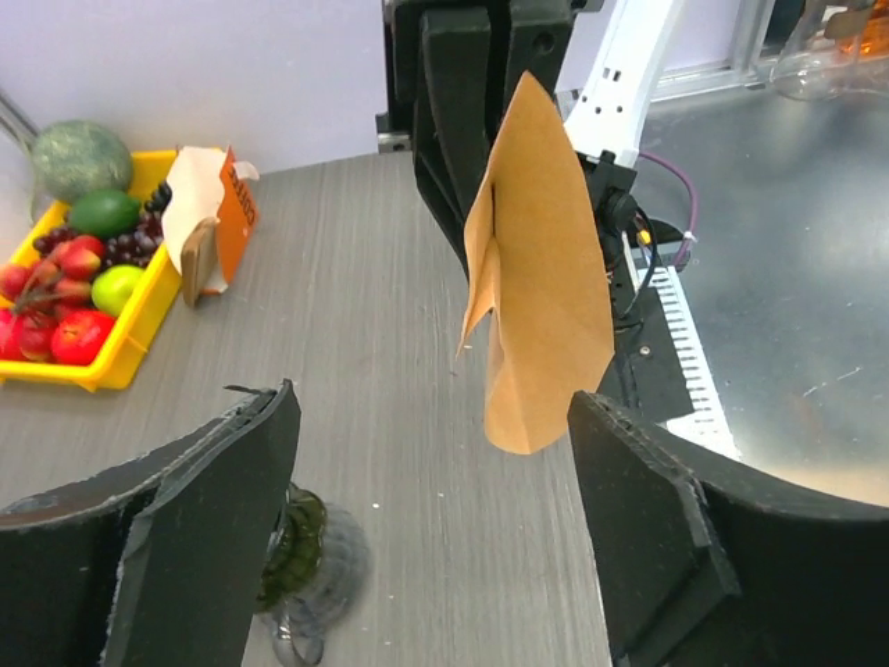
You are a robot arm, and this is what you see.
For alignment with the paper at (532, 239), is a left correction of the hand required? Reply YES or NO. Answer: NO.
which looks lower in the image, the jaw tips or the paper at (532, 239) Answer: The jaw tips are lower in the image.
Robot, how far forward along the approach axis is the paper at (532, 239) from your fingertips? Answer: About 1.9 inches along the axis.
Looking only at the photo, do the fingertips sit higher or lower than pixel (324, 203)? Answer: In the photo, the fingertips appear lower than pixel (324, 203).
